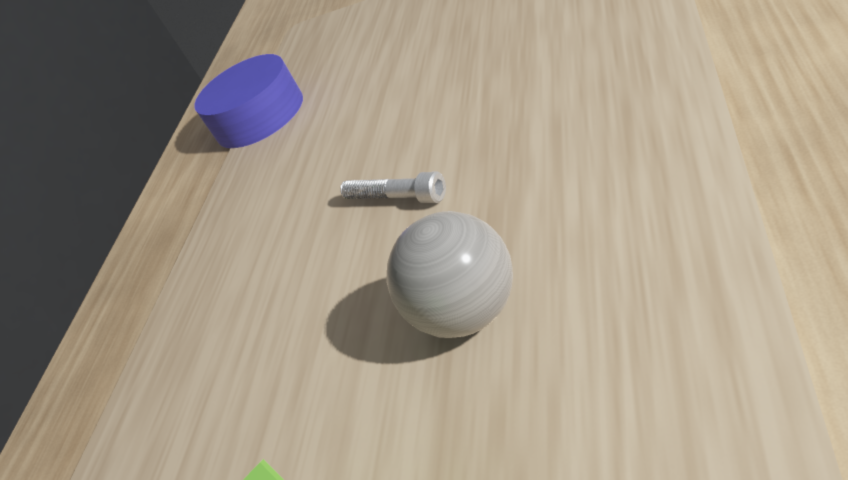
What depth would a depth sensor at the camera report for the ball at pixel (449, 274), in centimetres? -> 21.7 cm or so.
From where the camera sits, does the cylinder at pixel (249, 101) lie nearer than the bolt at pixel (409, 188)? (Y/N) -> N
Find the distance between the surface at (197, 51) and the camera. Give it in centimetres. -> Roughly 324.5 cm.
